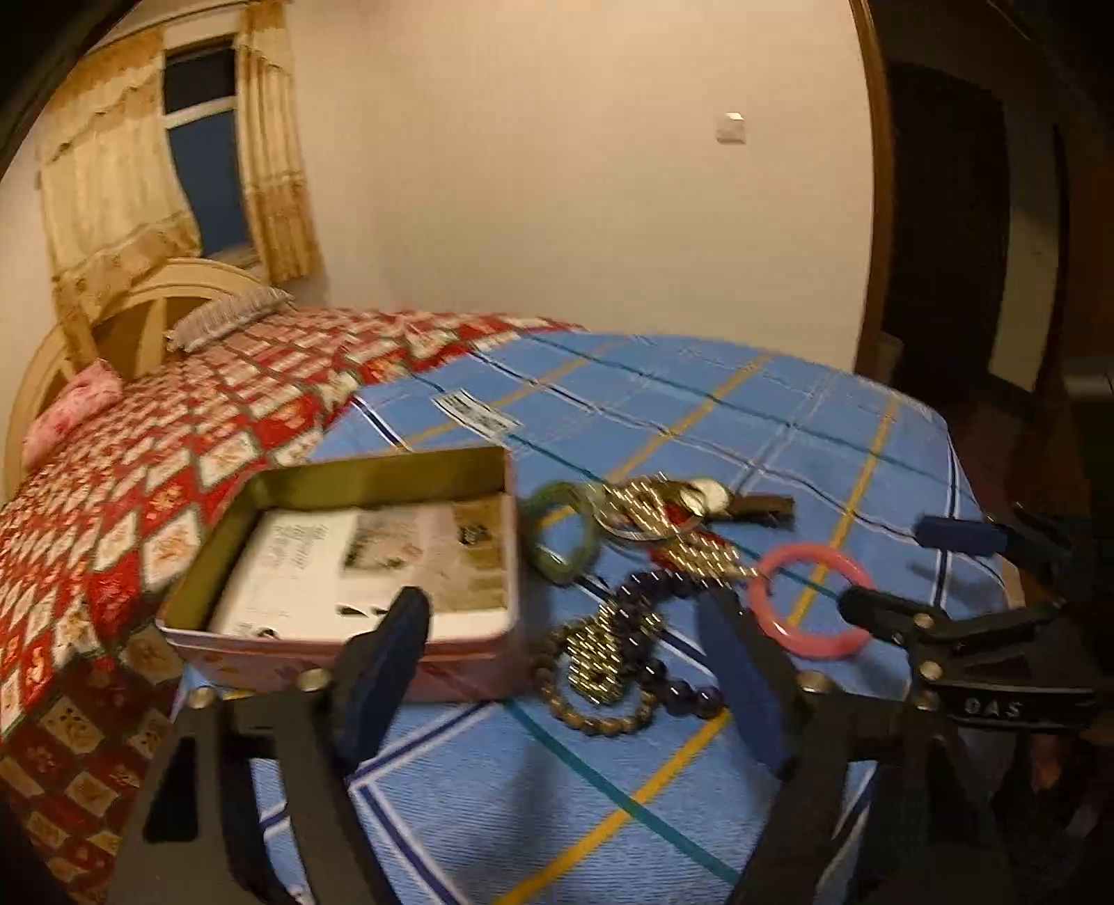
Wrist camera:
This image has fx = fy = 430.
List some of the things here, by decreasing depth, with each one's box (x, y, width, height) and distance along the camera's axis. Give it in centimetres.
1. white printed paper: [432, 390, 89, 53]; 38.1 cm
2. green jade bangle: [519, 481, 83, 105]; 28.3 cm
3. brown bead bracelet: [532, 620, 126, 117]; 19.3 cm
4. pink bangle: [747, 542, 125, 118]; 17.2 cm

